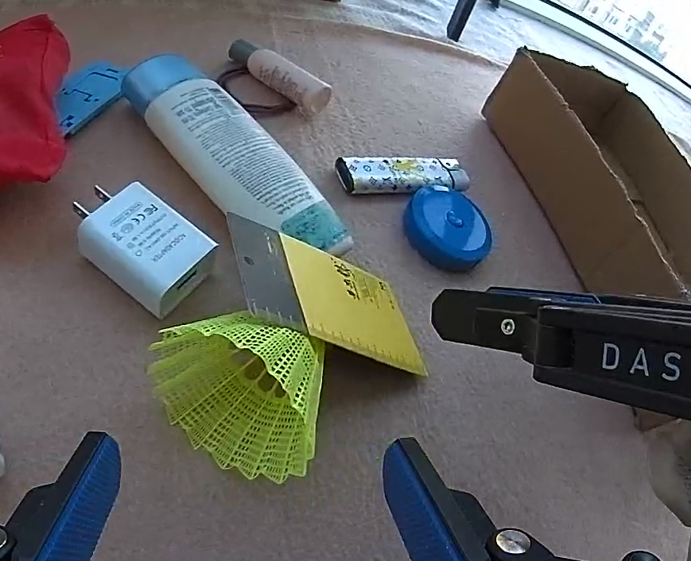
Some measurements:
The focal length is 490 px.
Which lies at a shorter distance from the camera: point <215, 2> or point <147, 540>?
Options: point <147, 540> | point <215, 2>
point <147, 540>

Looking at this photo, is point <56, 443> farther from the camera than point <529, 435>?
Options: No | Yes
No

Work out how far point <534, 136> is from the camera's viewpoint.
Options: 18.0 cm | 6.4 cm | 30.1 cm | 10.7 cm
30.1 cm

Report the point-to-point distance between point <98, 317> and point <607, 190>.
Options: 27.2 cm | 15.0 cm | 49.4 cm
27.2 cm

